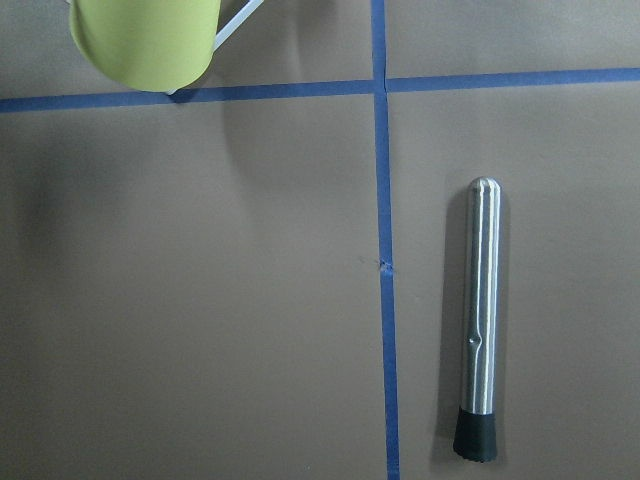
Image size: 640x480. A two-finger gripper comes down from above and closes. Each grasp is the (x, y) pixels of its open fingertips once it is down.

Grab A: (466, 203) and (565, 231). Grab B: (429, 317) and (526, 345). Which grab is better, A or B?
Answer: B

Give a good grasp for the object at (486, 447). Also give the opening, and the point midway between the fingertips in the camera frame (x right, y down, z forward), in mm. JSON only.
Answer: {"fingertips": [[448, 319], [510, 319]], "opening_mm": 47, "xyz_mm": [121, 58, 354]}

